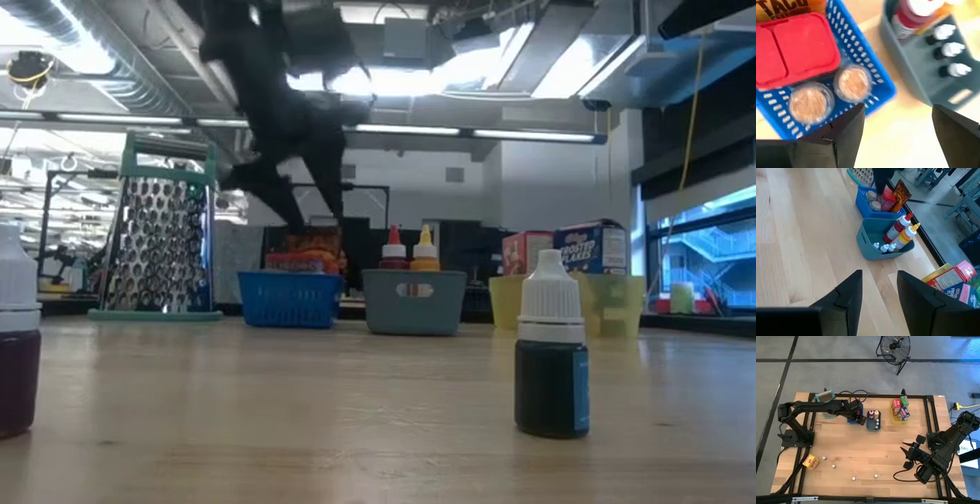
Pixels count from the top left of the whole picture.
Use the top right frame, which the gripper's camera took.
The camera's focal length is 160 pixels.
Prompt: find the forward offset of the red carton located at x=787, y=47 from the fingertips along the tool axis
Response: 1.9 cm

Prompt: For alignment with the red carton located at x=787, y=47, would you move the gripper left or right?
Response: Left

